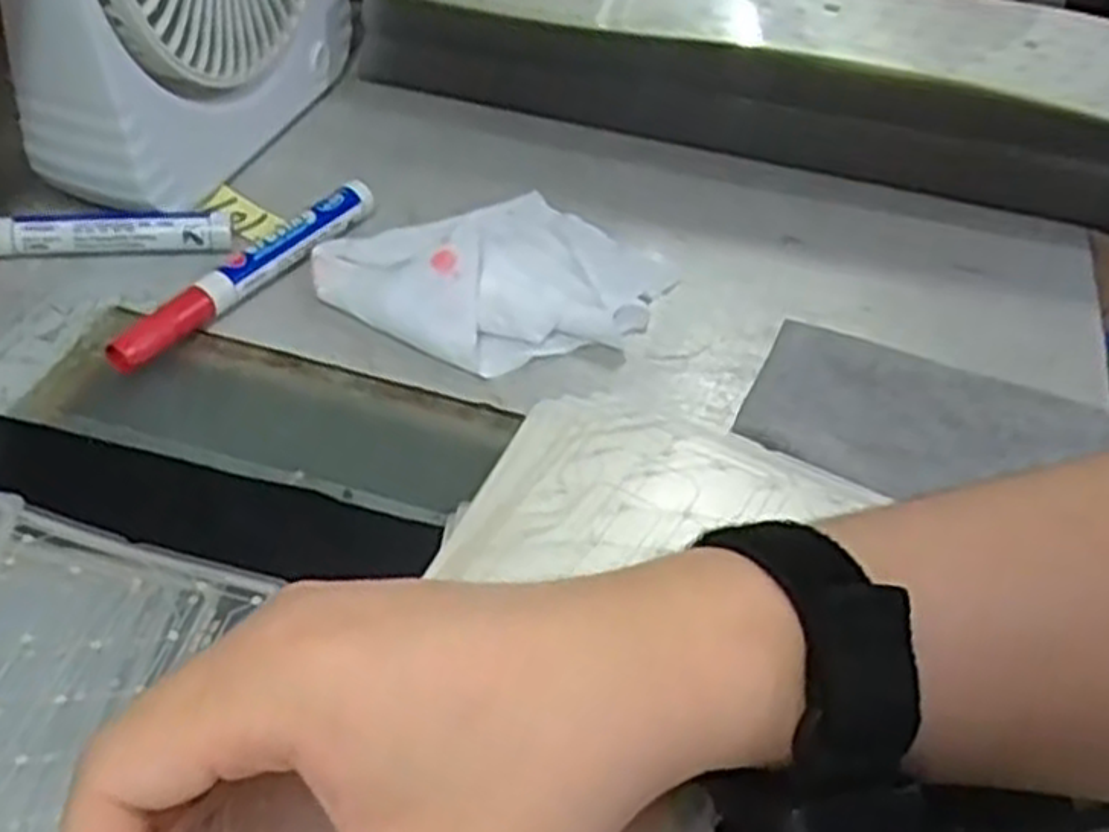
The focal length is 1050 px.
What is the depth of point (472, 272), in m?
0.422
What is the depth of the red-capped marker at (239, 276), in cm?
42.2
